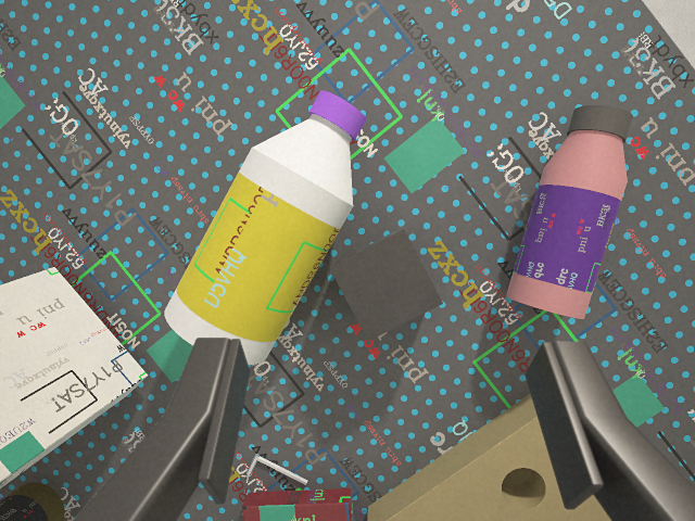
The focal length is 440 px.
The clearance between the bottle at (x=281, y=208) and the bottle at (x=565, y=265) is 4.0 inches.
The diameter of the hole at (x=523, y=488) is 1.0 inches.
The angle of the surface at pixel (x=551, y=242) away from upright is 52 degrees.
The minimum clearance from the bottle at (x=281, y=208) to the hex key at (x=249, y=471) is 3.2 inches.
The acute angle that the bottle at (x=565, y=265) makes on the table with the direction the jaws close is 76 degrees.
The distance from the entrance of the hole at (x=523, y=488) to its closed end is 0.9 inches.
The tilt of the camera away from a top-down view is 6 degrees.
